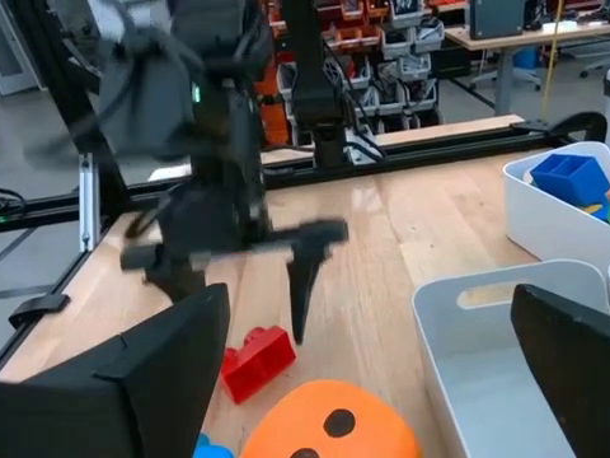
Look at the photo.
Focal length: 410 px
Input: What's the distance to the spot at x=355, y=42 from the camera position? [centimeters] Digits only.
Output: 206.7
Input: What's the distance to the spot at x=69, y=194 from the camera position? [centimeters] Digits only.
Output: 76.0
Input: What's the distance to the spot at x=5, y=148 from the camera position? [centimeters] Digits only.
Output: 393.5
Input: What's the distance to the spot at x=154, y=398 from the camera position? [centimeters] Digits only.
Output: 7.1
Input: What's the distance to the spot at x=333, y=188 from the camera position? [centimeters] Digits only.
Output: 64.1
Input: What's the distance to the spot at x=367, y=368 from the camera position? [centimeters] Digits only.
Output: 34.0
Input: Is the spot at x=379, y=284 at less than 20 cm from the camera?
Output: No.
